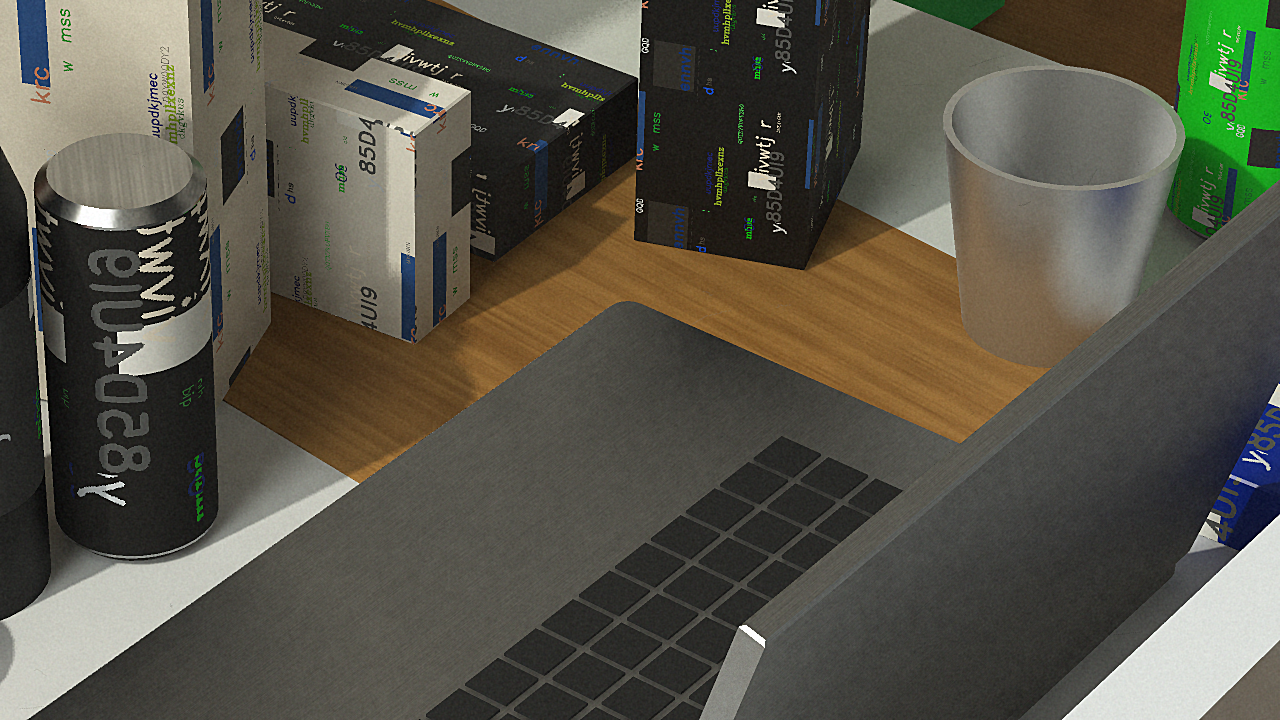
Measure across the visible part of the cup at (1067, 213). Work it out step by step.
Real size ≈ 7.3 cm
Opposite edges: (953, 225), (1165, 204)
Size in pixels = √((1165 - 953)² + (225 - 204)²) = 213 px
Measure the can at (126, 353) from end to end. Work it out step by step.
Real size ≈ 14.0 cm
Opposite edges: (118, 133), (135, 560)
Size in pixels = √((135 - 118)² + (560 - 133)²) = 427 px
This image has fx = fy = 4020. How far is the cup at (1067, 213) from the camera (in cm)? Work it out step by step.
Depth = focal length × real size / size in pixels = 4020 × 7.3 / 213 = 137.8 cm
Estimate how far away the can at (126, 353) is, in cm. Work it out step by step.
Depth = focal length × real size / size in pixels = 4020 × 14.0 / 427 = 131.8 cm
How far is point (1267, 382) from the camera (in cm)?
123.5
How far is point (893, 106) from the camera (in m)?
1.549
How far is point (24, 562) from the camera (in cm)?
126.7
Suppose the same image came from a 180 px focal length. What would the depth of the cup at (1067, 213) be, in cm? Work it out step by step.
Depth = focal length × real size / size in pixels = 180 × 7.3 / 213 = 6.2 cm
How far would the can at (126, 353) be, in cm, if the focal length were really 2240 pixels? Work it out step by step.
Depth = focal length × real size / size in pixels = 2240 × 14.0 / 427 = 73.4 cm
